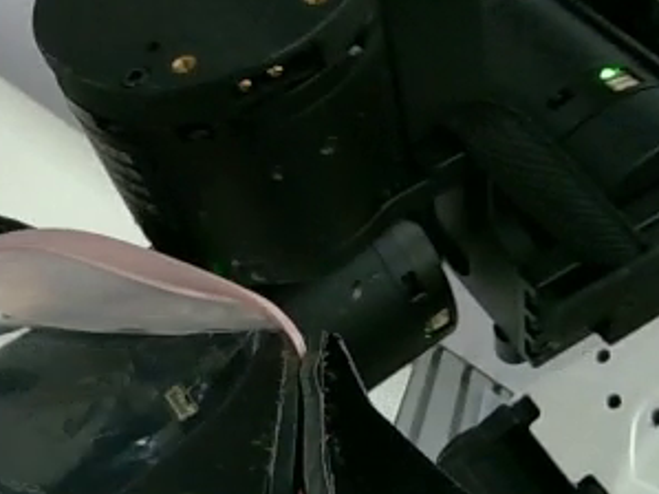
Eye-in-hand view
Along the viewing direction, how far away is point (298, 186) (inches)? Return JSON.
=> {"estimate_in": 5.7}
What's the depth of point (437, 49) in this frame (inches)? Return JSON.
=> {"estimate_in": 5.9}
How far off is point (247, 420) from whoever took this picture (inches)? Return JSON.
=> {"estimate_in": 4.1}
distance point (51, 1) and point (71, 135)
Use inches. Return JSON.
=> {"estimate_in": 22.8}
